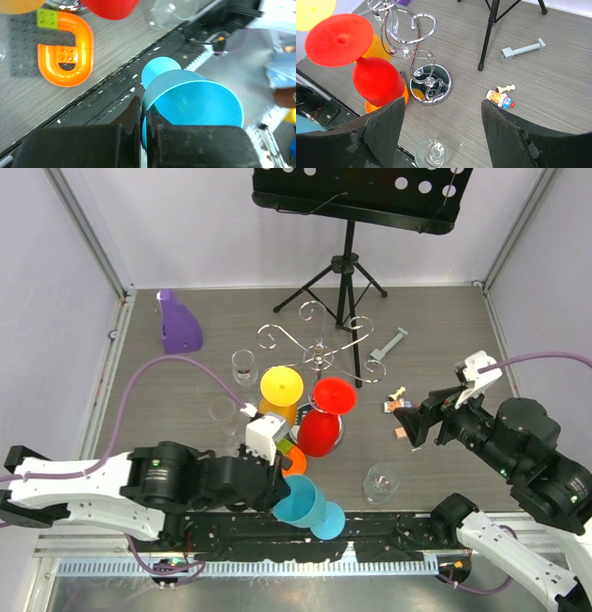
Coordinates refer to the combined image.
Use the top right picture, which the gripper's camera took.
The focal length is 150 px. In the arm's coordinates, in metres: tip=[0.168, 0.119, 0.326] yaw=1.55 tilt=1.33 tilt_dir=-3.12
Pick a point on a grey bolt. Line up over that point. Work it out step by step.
Grey bolt: pixel (523, 50)
Going straight down, the gripper lands at: (460, 137)
Error right in the image ≈ 0.216 m
Error up in the image ≈ 0.266 m
Image right, in the arm's axes = (cos(yaw), sin(yaw)) = (cos(1.55), sin(1.55)) = (0.021, 1.000)
Image up, in the arm's axes = (-sin(yaw), cos(yaw)) = (-1.000, 0.021)
Move = error right × image right + error up × image up = 0.216 × (0.021, 1.000) + 0.266 × (-1.000, 0.021) = (-0.261, 0.222) m
Target = tip + move = (0.168, 0.119) + (-0.261, 0.222) = (-0.093, 0.341) m
Distance to move = √((-0.261)² + 0.222²) = 0.343 m
Lined up before moving (within 0.02 m)? 0.343 ≥ 0.02, so no
